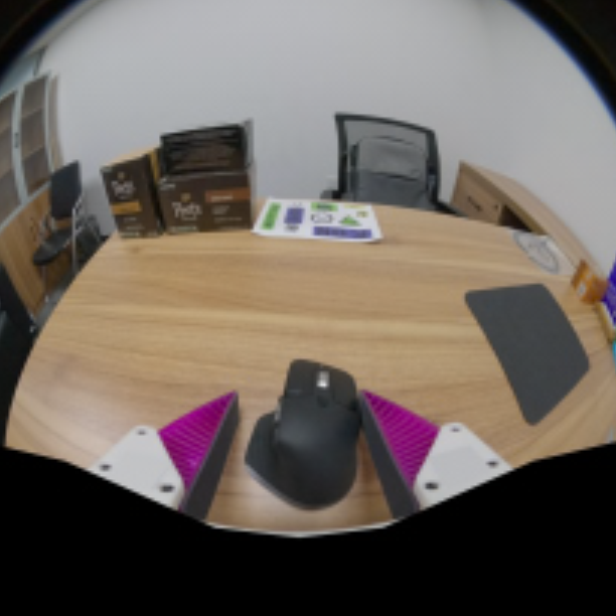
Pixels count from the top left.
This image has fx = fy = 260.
From the lens, the spot at column 137, row 442 is about 82 mm away.
From the lens, the spot at column 415, row 243 is about 394 mm away.
From the lens, the spot at column 191, row 212 is about 361 mm away.
